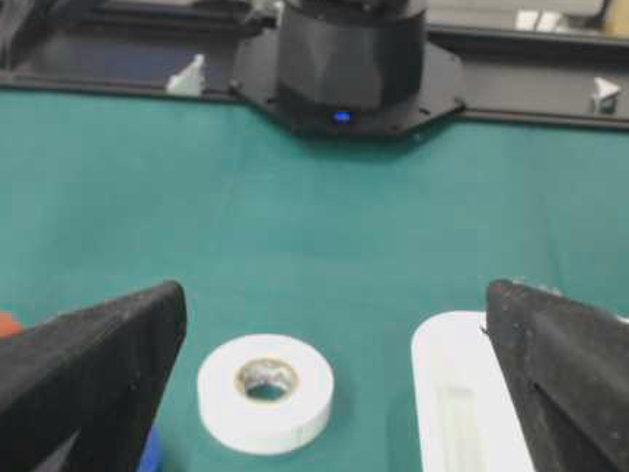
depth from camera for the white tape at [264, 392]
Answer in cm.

53.2 cm.

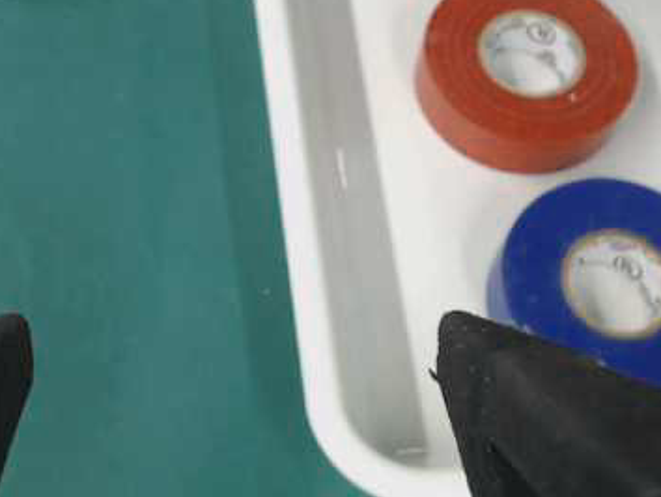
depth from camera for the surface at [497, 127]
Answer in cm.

39.9 cm.

